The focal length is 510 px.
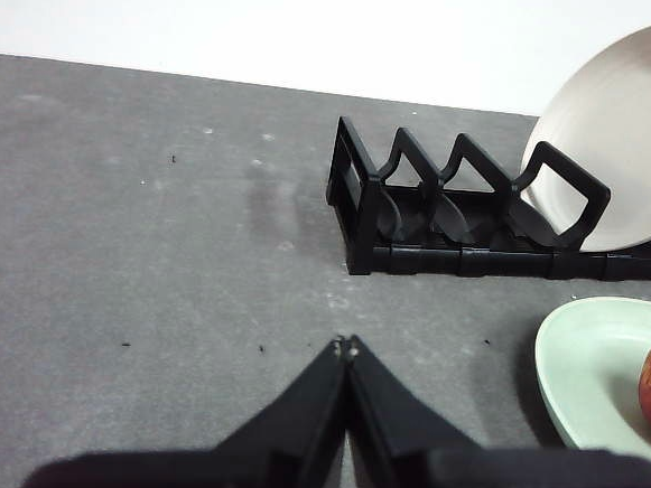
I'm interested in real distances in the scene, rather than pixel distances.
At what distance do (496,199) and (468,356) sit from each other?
7.04 inches

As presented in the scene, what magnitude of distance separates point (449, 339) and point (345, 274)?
0.283 feet

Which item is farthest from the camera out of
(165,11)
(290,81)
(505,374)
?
(290,81)

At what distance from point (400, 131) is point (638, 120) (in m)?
0.203

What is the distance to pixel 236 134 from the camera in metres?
0.543

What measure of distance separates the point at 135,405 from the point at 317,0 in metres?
0.589

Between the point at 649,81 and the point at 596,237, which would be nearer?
the point at 596,237

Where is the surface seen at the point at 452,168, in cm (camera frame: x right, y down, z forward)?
(11.3, -6.8, 45.1)

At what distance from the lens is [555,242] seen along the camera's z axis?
40.1 cm

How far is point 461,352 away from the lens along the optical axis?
0.312m

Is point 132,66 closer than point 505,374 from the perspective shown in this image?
No

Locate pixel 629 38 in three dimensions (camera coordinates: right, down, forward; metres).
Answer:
(0.260, -0.176, 0.430)

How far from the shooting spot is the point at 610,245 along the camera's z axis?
1.250ft

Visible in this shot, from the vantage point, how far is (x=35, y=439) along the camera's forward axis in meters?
0.224

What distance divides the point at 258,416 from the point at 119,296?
245 millimetres

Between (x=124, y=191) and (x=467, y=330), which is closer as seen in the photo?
(x=467, y=330)

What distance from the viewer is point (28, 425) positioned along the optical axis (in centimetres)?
22.9

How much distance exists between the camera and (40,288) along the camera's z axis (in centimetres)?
30.3

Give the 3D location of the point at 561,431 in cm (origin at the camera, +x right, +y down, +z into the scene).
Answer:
(11.5, 9.2, 24.4)

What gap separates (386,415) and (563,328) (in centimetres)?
27.0

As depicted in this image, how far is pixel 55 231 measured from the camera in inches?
13.81

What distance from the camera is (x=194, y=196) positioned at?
1.378 ft

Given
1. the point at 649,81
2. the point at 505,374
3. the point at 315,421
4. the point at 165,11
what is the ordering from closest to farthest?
the point at 315,421 → the point at 505,374 → the point at 649,81 → the point at 165,11
